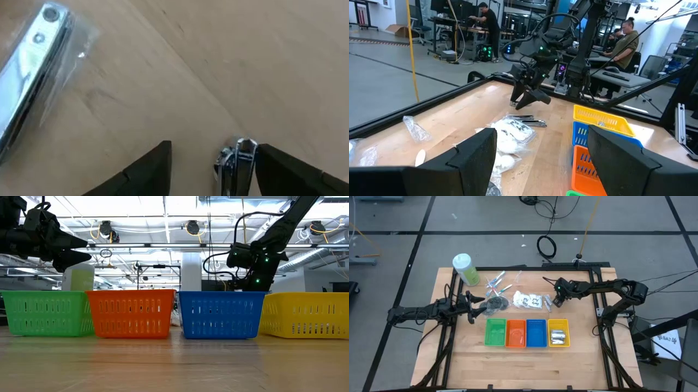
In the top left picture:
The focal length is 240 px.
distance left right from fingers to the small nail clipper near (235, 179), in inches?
right 0.4
